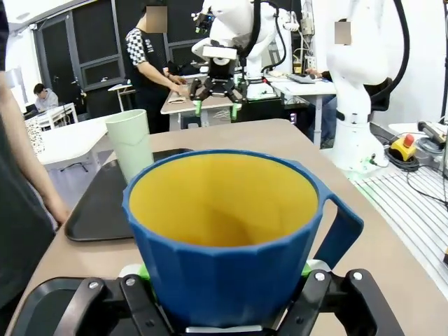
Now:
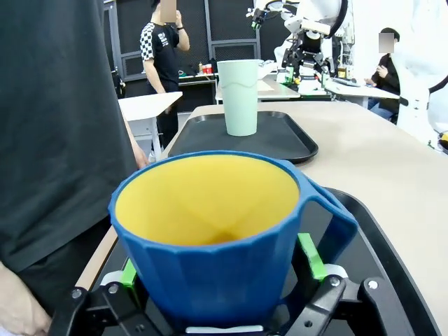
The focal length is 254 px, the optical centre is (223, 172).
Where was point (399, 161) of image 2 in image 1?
hidden
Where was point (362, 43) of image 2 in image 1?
[321, 33]
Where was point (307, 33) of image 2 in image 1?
[214, 59]
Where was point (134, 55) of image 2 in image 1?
[92, 64]
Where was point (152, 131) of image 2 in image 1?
[92, 160]
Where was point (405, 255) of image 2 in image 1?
out of view
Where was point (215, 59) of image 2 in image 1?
[173, 61]
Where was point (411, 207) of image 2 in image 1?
hidden
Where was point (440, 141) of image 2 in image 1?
[390, 150]
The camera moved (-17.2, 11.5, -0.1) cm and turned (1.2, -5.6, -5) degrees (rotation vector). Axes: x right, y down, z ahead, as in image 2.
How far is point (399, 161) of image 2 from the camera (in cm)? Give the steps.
Match in image 1: hidden, so can't triangulate
Estimated depth ≈ 37.4 cm
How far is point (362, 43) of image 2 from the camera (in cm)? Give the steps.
Match in image 1: (321, 33)
Lens distortion: too large to triangulate
Estimated depth ≈ 381.3 cm
